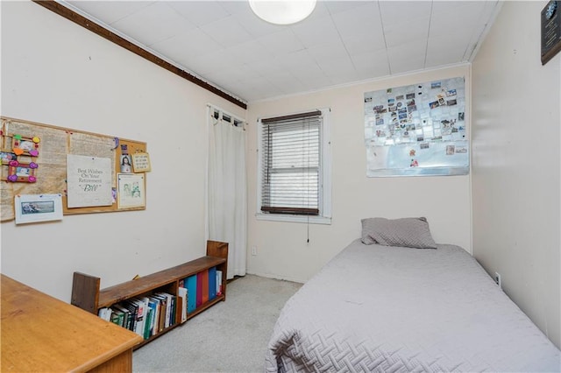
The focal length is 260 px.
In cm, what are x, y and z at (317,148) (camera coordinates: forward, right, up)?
(319, 46, 47)

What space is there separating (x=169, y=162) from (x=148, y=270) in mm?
991

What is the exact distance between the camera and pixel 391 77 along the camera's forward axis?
281cm

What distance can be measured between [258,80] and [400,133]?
1673 millimetres

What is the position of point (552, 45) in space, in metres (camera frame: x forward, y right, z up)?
(1.09, 1.15, 0.60)

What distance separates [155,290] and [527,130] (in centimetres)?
280

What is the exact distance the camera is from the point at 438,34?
2082mm

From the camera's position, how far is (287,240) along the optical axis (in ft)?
10.8

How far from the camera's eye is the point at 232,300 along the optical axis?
269cm

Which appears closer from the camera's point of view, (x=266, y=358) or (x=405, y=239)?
(x=266, y=358)

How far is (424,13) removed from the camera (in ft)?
6.02

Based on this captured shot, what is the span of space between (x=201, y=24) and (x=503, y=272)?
273 centimetres

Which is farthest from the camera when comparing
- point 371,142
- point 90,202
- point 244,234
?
point 244,234

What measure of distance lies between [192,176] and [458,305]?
7.88 ft

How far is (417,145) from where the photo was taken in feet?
8.77

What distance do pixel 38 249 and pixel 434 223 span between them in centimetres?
321

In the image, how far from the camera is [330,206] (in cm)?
306

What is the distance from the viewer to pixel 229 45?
7.41ft

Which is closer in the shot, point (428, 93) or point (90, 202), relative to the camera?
point (90, 202)

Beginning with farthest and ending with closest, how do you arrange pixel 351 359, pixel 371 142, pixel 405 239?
1. pixel 371 142
2. pixel 405 239
3. pixel 351 359

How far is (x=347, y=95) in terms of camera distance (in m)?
3.03

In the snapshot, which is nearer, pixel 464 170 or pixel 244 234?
pixel 464 170

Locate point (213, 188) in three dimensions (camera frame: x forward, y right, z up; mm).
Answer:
(2959, -768, -25)
